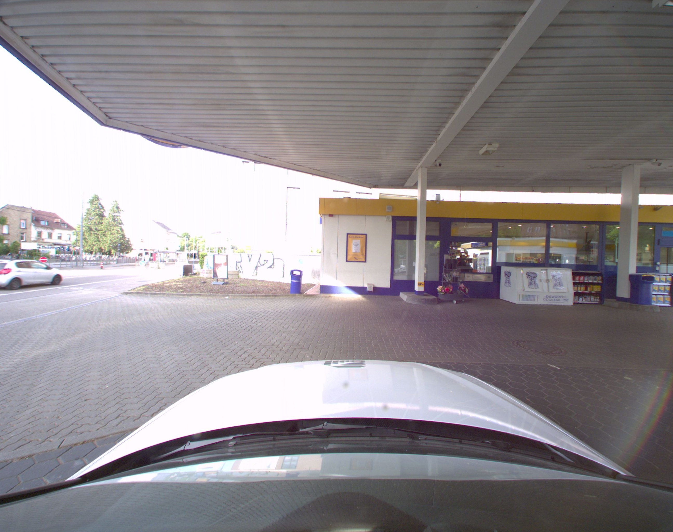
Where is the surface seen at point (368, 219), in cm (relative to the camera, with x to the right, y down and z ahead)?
(102, -166, 933)

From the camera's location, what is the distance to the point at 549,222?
30.0 ft

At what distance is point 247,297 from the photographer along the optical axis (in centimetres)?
948

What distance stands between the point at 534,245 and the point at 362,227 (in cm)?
1060

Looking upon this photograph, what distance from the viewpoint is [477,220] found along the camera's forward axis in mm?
9213

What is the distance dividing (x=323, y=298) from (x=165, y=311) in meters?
4.84

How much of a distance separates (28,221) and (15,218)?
2.46 meters

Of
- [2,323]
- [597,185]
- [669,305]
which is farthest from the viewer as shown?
[597,185]

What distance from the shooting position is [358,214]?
9252mm

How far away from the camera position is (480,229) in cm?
1181

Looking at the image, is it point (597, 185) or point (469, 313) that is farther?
point (597, 185)

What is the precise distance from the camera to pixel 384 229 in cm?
935

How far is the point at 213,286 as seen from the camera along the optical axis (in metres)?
12.2

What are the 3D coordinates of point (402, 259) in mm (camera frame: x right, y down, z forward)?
(2299, -171, 9394)

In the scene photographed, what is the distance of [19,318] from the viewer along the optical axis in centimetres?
698

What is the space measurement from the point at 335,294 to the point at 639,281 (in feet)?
31.5

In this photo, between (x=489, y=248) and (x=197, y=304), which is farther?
(x=489, y=248)

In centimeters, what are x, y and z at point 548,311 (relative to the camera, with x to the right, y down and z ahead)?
(596, 134, 724)

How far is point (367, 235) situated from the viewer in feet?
30.7

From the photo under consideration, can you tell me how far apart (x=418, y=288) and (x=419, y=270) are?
1.97 ft

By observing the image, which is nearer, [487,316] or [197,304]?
[487,316]

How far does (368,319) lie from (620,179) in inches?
387

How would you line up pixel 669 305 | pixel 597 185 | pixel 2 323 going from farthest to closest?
pixel 597 185 → pixel 669 305 → pixel 2 323
